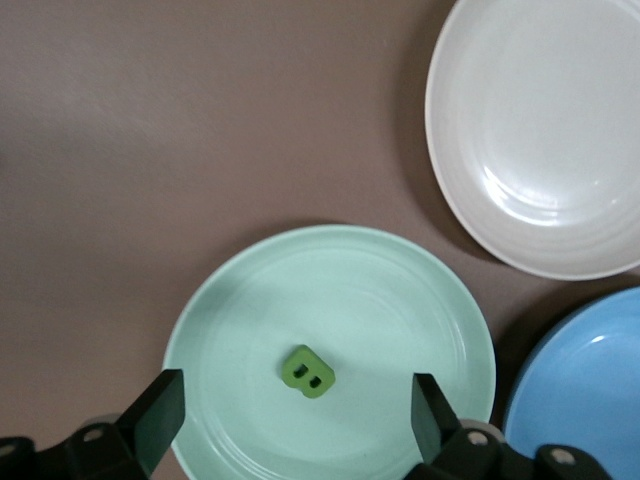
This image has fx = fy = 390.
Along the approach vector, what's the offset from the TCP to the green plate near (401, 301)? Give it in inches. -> 3.0 in
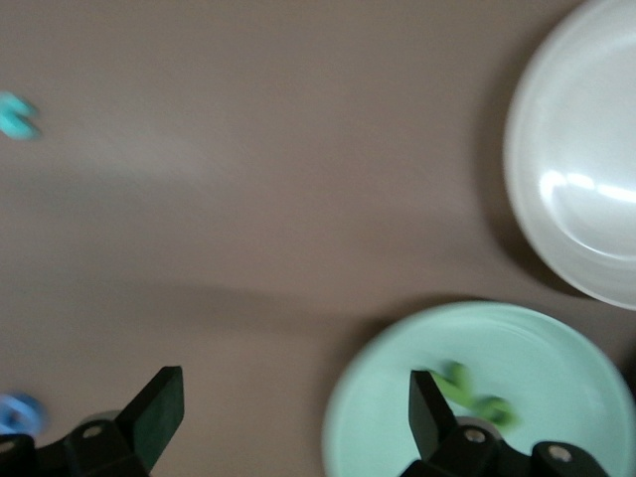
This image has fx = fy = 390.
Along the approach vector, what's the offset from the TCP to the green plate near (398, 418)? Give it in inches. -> 3.9 in
